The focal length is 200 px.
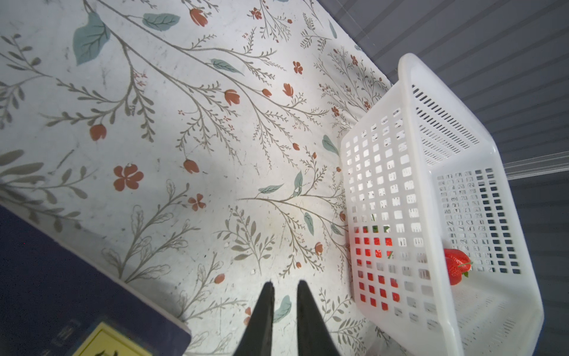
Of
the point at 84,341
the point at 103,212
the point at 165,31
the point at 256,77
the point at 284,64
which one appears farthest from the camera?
the point at 284,64

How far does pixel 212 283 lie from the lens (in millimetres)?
145

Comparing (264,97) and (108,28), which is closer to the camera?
(108,28)

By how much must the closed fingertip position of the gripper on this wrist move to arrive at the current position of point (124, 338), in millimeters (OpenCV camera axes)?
(-80, 25, 5)

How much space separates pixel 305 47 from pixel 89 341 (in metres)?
0.317

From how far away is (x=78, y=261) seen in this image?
9.9 cm

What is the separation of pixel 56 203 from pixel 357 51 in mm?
412

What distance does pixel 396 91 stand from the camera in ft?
0.582

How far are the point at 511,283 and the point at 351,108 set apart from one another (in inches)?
14.15

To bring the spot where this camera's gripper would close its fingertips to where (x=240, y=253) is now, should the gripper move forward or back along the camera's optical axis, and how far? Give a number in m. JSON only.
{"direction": "forward", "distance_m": 0.066}

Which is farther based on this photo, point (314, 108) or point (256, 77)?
point (314, 108)

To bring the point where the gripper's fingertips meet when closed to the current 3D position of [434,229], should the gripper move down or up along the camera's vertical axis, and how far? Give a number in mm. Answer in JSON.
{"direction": "up", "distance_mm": 18}

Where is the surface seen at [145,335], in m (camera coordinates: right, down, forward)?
(-0.072, 0.077, 0.104)

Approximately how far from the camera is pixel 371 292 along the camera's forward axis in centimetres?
19.0

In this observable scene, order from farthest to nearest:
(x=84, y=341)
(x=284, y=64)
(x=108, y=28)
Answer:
(x=284, y=64) → (x=108, y=28) → (x=84, y=341)

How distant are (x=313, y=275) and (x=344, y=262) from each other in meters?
0.048

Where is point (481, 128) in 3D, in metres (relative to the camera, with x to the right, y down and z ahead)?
(0.308, -0.073, 0.311)

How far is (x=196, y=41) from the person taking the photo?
177mm

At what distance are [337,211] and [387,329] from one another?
0.364ft

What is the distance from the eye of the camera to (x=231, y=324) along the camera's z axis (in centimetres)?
14.7

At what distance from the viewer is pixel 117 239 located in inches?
4.75

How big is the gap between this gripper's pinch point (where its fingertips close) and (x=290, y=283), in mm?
96

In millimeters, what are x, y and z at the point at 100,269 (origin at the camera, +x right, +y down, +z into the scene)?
(-98, 46, 106)

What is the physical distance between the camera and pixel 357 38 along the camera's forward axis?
0.387 metres

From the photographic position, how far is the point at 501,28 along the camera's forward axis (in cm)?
33.3

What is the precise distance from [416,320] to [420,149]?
0.117 metres

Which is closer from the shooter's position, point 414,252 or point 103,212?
point 103,212
